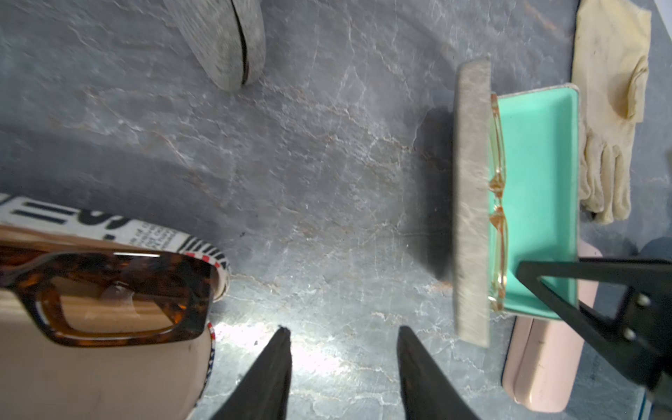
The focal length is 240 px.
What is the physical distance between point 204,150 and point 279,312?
0.357ft

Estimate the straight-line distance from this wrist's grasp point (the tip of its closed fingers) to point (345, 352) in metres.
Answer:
0.102

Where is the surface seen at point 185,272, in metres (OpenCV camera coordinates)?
(-0.070, 0.028, 0.108)

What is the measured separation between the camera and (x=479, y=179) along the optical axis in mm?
132

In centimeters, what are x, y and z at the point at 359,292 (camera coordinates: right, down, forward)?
(1.6, 6.2, 18.3)

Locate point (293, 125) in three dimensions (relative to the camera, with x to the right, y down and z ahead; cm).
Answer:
(-3.0, -5.1, 15.7)

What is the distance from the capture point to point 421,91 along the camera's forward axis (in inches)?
7.53

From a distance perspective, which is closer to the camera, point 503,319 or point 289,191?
point 289,191

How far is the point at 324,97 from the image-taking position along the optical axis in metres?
0.164

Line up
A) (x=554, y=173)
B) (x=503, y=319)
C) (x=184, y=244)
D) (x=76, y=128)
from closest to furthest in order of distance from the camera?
(x=184, y=244) < (x=76, y=128) < (x=554, y=173) < (x=503, y=319)

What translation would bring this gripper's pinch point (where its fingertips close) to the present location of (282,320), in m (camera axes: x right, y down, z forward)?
(-0.039, 0.023, 0.067)

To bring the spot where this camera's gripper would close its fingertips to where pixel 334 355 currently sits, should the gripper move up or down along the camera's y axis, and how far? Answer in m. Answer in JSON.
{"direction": "down", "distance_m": 0.054}

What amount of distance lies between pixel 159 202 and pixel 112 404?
0.291ft

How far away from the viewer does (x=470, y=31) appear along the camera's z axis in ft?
0.674

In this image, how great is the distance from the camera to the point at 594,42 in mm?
265

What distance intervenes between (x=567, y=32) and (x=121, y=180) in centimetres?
42.0

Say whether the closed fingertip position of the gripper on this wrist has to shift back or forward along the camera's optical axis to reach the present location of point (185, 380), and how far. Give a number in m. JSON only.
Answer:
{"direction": "forward", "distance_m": 0.018}

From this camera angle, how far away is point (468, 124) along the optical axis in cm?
13.7

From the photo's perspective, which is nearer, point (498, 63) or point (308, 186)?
point (308, 186)

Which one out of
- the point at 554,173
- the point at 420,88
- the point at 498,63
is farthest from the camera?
the point at 498,63

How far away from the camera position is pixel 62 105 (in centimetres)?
11.7

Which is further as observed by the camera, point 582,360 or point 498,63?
point 582,360

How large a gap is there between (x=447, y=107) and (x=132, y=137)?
0.222 metres

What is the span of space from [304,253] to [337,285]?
3.5 centimetres

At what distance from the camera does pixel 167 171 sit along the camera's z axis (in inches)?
5.29

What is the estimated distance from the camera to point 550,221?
16.2cm

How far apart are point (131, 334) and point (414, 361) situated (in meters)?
0.126
